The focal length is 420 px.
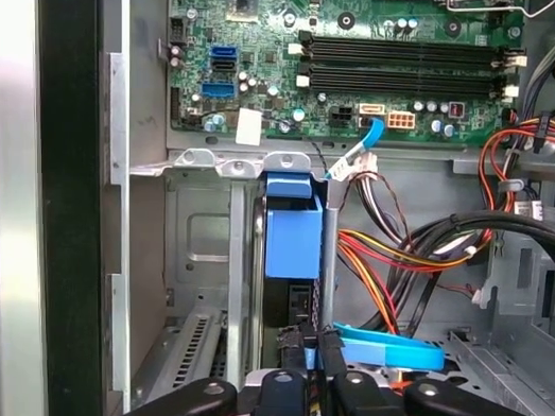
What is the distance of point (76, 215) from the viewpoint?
141 millimetres

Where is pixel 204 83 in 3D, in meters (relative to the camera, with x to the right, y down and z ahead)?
(-0.050, -0.085, 0.283)

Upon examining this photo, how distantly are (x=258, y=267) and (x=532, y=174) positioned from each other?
0.211 meters

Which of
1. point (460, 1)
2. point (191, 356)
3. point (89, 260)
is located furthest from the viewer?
point (460, 1)

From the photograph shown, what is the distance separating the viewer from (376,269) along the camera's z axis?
0.304 metres

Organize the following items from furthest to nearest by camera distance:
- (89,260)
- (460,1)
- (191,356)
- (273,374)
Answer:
(460,1) → (191,356) → (89,260) → (273,374)

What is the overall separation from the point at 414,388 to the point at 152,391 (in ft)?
0.495

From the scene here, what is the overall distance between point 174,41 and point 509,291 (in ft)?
0.899

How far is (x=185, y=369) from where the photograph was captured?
9.18 inches

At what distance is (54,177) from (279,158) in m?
0.077

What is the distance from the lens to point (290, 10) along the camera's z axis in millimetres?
283

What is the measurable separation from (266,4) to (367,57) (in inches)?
3.07

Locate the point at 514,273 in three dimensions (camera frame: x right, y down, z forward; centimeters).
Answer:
(15.3, 4.2, 26.8)

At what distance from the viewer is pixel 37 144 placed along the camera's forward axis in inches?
5.41

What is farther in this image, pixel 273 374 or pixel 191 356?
pixel 191 356

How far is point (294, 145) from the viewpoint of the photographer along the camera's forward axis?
0.986ft

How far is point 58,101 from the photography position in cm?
13.6

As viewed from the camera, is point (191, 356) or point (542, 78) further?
point (542, 78)

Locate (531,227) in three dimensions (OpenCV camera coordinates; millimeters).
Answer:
(143, 11, 233)

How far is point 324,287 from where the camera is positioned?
0.174m

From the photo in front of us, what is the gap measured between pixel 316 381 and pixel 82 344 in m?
0.082

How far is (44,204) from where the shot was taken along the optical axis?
141 millimetres
